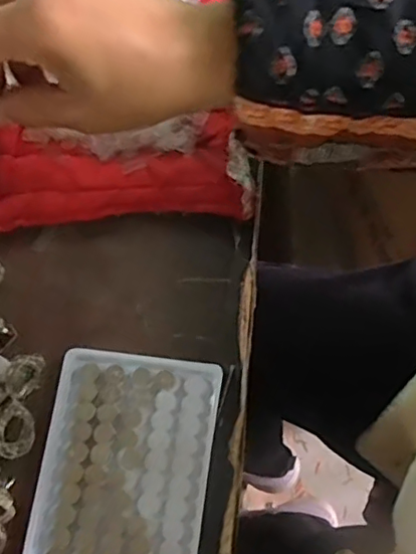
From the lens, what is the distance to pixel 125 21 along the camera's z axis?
0.909 ft

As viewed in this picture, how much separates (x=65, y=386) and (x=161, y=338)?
0.064 m

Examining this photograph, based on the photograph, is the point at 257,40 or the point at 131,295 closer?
the point at 257,40

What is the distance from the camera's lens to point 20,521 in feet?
1.090

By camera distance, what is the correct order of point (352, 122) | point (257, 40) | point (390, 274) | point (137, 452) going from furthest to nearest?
point (390, 274) → point (137, 452) → point (352, 122) → point (257, 40)

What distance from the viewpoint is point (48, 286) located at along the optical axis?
381 mm

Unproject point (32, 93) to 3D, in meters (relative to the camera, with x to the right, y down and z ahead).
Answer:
(-0.088, -0.091, 0.312)

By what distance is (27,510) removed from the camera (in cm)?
33.7

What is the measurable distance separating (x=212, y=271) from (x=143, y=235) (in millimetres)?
51

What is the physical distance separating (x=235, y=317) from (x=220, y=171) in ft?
0.314

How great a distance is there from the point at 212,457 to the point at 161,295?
4.15 inches

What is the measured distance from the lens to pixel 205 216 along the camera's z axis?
38.5 cm

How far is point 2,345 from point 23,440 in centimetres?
6.0

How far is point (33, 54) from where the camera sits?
0.277 meters

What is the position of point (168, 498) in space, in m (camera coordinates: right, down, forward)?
(-0.022, 0.125, 0.325)

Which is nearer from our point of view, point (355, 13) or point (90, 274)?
point (355, 13)

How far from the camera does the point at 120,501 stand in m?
0.324

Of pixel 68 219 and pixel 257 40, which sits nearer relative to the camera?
pixel 257 40

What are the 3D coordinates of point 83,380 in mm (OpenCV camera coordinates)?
(-74, 63, 354)

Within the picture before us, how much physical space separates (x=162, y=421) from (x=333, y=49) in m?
0.213

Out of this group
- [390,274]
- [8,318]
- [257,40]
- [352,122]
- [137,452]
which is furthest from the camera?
[390,274]

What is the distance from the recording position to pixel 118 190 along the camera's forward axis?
39.3cm

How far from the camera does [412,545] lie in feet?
1.056
